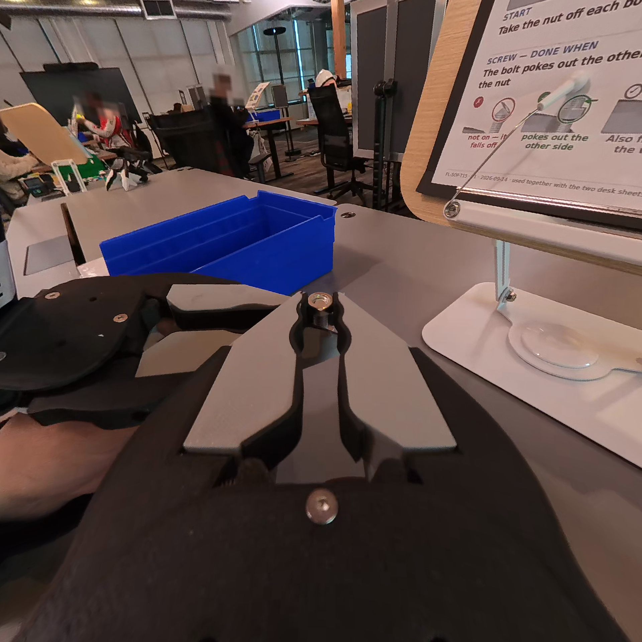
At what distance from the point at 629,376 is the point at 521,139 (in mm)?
236

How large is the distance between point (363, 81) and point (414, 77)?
15.1cm

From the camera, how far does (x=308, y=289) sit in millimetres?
422

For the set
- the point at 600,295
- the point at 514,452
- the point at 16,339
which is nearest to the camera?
the point at 514,452

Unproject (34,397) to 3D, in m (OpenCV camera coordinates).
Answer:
(-0.107, 0.029, 0.101)

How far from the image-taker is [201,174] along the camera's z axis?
1.243 m

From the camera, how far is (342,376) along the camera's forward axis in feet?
0.275

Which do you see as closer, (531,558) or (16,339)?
(531,558)

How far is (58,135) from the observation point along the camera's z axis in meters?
1.174

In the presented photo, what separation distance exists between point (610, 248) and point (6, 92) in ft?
27.374

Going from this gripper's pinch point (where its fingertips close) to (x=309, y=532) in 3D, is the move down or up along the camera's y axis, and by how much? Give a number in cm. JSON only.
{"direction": "down", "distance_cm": 5.1}

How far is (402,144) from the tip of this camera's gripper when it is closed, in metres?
0.710

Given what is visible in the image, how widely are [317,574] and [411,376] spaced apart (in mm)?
55

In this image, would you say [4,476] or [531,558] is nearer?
[531,558]

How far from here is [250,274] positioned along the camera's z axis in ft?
1.117

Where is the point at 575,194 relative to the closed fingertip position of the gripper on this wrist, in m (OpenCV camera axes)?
(0.158, -0.063, 0.014)

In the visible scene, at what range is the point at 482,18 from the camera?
0.193 meters

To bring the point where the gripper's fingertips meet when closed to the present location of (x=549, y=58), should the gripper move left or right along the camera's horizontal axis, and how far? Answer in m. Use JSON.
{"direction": "right", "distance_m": 0.145}

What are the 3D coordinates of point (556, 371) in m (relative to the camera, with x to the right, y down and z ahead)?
(0.222, 0.048, 0.255)

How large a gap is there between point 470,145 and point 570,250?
108mm

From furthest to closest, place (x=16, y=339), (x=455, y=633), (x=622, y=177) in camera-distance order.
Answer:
(x=622, y=177)
(x=16, y=339)
(x=455, y=633)

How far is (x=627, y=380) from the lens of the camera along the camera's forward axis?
0.802ft

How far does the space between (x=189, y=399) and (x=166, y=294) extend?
98mm

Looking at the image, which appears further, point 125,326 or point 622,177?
point 622,177

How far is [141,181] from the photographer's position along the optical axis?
126.6cm

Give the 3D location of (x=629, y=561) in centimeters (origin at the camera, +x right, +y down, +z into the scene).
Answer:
(18.4, 14.3, 16.0)

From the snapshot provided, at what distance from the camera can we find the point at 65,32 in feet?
16.102
